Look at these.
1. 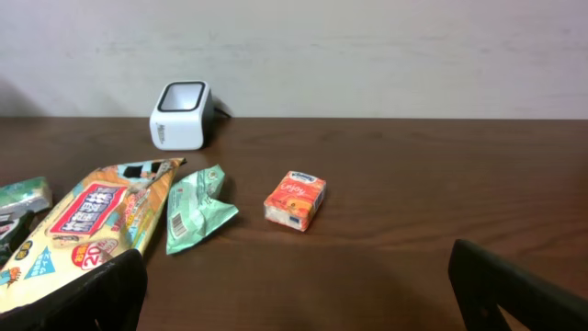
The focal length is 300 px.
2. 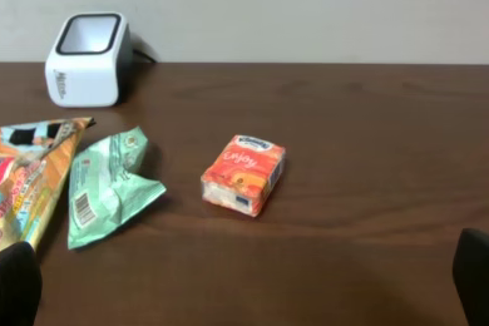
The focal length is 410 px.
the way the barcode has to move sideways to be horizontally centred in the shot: right.
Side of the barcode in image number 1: left.
